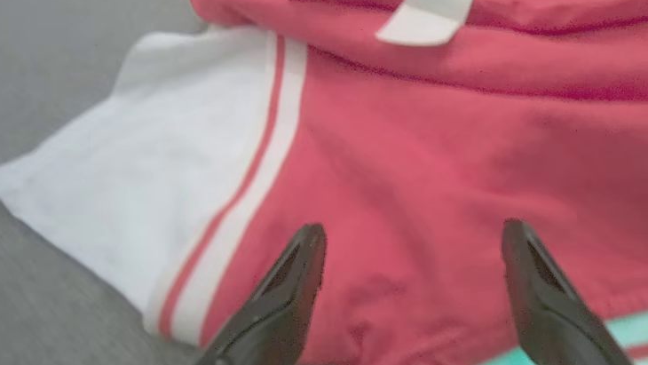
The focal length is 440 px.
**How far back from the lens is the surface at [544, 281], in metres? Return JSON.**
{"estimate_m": 0.076}

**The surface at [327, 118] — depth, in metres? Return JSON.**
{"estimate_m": 0.168}

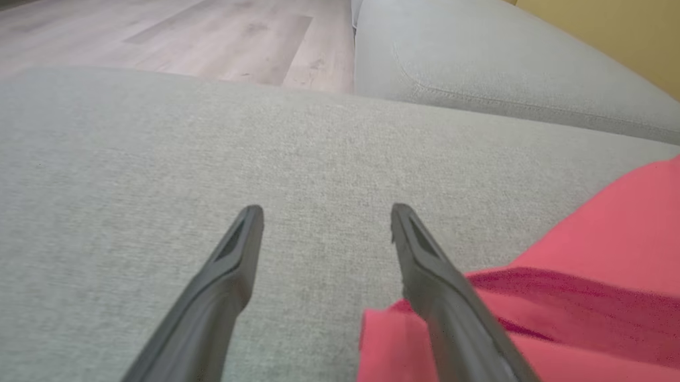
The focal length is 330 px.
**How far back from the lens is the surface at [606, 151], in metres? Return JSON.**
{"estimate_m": 0.291}

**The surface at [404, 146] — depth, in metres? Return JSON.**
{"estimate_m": 0.243}

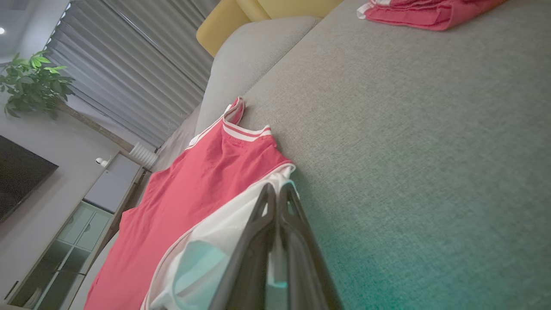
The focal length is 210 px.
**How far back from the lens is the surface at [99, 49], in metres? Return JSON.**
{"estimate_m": 2.929}

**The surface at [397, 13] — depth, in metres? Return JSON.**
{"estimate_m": 0.200}

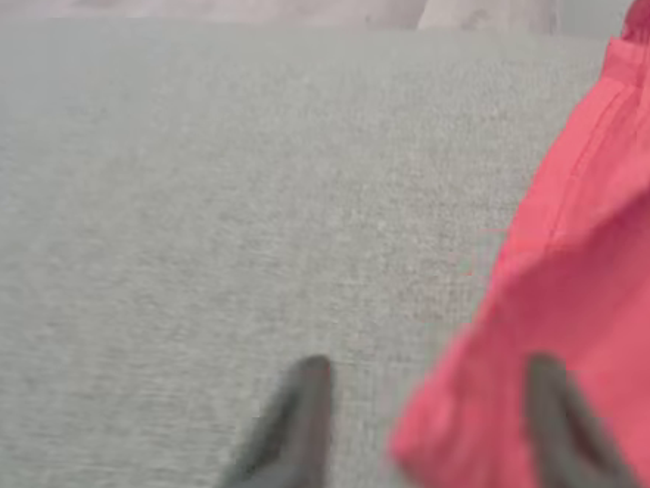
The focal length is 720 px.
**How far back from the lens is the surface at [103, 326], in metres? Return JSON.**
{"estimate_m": 0.190}

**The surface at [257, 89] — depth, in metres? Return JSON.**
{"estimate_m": 0.309}

